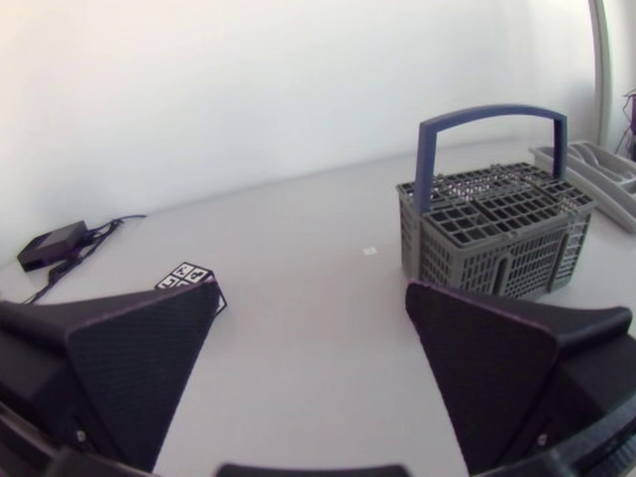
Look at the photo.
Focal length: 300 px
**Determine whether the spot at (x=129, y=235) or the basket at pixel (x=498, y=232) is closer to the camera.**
That's the basket at pixel (x=498, y=232).

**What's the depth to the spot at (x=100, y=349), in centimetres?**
Its depth is about 4.7 cm.

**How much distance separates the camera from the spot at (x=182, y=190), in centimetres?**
The spot at (x=182, y=190) sits about 73.0 cm away.

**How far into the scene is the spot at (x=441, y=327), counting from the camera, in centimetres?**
Close to 8.3 cm.

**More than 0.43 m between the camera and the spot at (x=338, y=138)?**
Yes

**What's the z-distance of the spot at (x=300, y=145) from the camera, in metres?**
Maybe 0.736 m.

